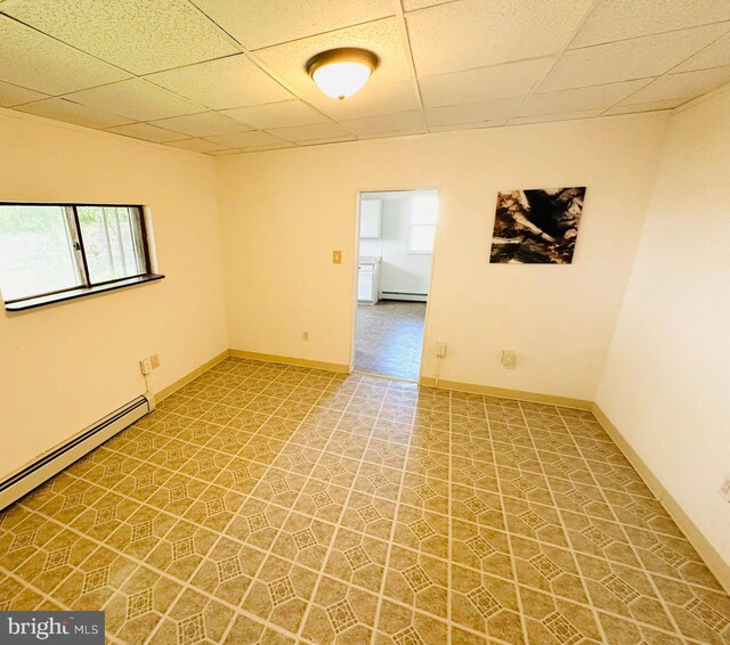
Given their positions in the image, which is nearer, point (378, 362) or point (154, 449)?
point (154, 449)

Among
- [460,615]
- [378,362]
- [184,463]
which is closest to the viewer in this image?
[460,615]

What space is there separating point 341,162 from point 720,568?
381 cm

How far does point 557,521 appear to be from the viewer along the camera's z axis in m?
1.86

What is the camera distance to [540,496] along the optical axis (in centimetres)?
203

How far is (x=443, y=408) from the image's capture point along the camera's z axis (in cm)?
301

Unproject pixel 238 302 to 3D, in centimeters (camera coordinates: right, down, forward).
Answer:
(-159, -25, 389)

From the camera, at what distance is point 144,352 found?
2846 mm

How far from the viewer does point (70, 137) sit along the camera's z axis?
2.13 m

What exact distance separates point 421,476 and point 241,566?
1204 millimetres

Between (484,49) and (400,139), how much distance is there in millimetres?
1588

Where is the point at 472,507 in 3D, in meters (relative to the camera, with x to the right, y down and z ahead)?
(0.68, 1.16, 1.94)

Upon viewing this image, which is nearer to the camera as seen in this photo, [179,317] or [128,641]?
[128,641]

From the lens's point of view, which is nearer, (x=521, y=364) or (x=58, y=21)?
(x=58, y=21)

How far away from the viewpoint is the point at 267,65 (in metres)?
1.48

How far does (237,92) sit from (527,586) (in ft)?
9.96

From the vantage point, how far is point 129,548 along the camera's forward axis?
1639 millimetres

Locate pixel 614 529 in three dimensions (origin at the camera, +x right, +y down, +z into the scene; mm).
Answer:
(1463, 1215, 1811)

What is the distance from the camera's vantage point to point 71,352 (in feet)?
7.36

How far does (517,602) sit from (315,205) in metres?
3.39

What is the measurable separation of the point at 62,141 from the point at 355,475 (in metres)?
3.04

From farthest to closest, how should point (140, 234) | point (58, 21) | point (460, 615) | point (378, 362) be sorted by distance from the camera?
point (378, 362) → point (140, 234) → point (460, 615) → point (58, 21)

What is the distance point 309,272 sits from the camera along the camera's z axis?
11.5 feet
